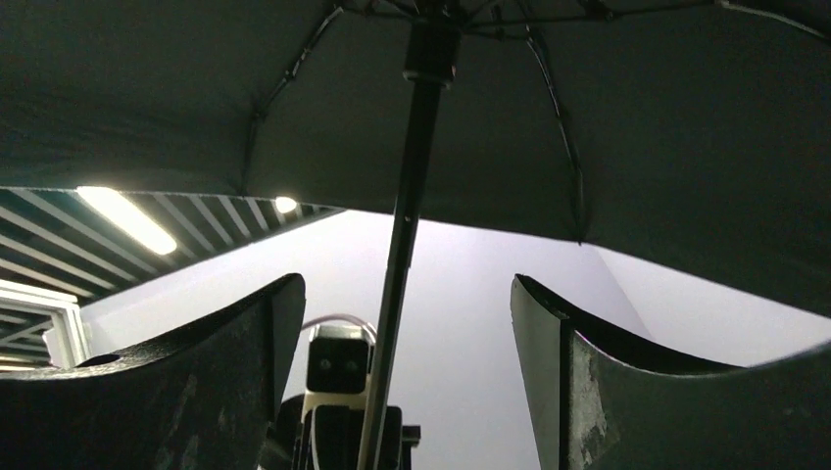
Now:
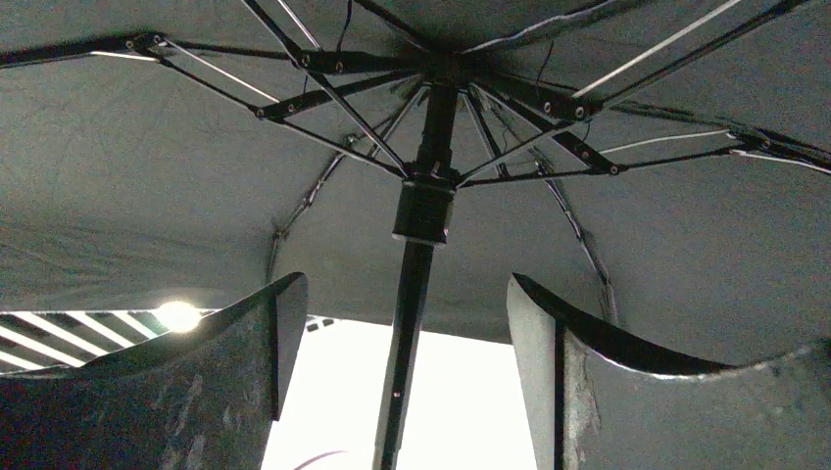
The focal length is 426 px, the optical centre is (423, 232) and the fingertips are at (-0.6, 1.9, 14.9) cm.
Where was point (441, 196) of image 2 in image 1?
[451, 34]
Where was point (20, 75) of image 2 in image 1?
out of view
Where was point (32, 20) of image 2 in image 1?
out of view
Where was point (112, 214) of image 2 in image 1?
[81, 79]
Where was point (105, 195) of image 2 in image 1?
[73, 55]
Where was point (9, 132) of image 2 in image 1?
out of view
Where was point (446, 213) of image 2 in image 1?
[455, 52]
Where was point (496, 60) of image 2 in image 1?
out of view
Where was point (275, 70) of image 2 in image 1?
out of view
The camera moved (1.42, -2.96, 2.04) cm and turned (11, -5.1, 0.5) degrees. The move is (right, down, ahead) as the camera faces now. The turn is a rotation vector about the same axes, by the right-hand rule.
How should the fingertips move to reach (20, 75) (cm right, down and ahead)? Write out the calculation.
Same point in image 1: out of view, so can't triangulate
Depth by eye ≈ 17.8 cm
Right of the camera ≈ -17.0 cm
Down from the camera ≈ -6.6 cm
Offset = (right, down, depth) - fingertips = (-17.0, -6.6, 17.8) - (-0.6, 1.9, 14.9) = (-16.4, -8.5, 2.9) cm
If I closed now, would that point be between the fingertips? no
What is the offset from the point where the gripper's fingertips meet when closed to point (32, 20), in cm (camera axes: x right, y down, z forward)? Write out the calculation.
Same point in image 1: out of view, so can't triangulate
Depth by eye ≈ 15.5 cm
Right of the camera = (x - centre x) · depth / focal length = (32 - 423) · 15.5 / 426 = -14.2 cm
Down from the camera = (y - centre y) · depth / focal length = (20 - 232) · 15.5 / 426 = -7.7 cm
Offset = (right, down, depth) - fingertips = (-14.2, -7.7, 15.5) - (-0.6, 1.9, 14.9) = (-13.6, -9.6, 0.6) cm
If I closed now, would that point be between the fingertips? no
